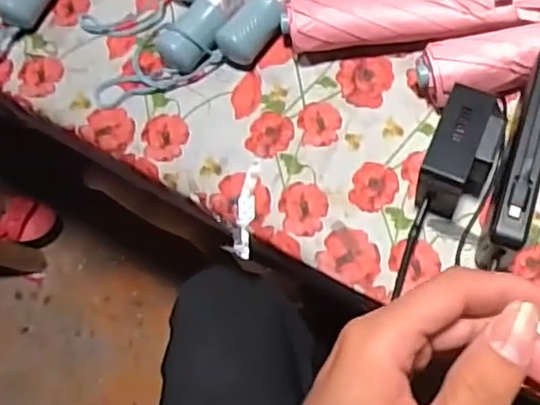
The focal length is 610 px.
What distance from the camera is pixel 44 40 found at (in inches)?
22.40

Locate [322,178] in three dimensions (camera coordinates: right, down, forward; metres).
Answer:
(0.045, -0.020, 0.482)

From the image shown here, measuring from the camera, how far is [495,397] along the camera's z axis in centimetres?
21.5

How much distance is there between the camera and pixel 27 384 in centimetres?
127.5

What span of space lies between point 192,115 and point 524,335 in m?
0.364

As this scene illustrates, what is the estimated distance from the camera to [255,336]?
1.728 feet

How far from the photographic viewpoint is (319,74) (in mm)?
510

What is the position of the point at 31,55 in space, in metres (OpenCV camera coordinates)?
(-0.205, -0.133, 0.565)

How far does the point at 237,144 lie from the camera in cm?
50.4

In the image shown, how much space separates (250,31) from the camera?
1.636 feet

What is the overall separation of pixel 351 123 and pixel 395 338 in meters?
0.289

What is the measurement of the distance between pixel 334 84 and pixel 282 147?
71 mm

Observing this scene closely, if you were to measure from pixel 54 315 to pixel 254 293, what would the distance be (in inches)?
34.28

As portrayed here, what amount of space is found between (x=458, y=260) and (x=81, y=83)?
13.79 inches

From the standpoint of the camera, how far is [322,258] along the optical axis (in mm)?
465

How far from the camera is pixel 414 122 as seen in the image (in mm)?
485

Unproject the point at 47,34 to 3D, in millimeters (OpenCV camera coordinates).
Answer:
(-195, -154, 571)
